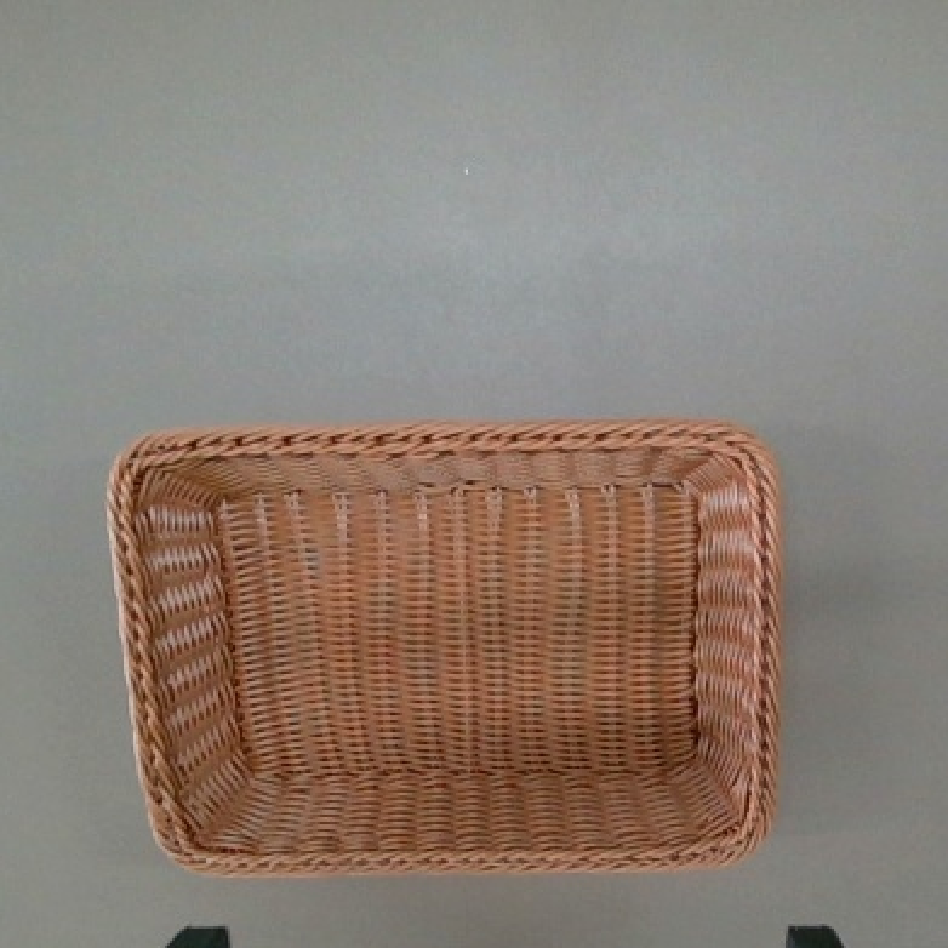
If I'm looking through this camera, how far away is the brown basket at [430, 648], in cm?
55.2 cm from the camera.
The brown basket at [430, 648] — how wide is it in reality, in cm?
My estimate is 23.8 cm.
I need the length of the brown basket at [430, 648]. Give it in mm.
Best guess, 339 mm.
